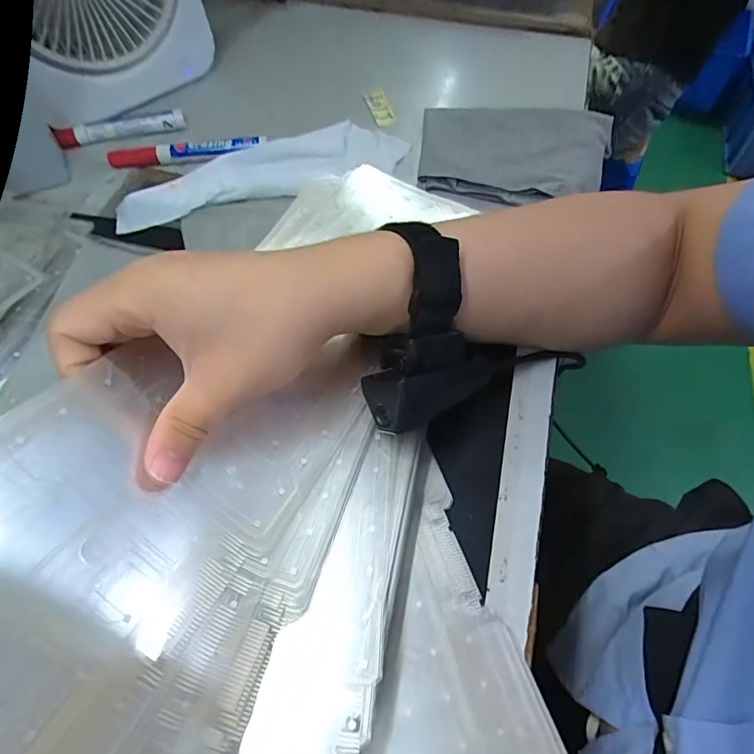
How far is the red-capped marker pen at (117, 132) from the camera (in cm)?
44.3
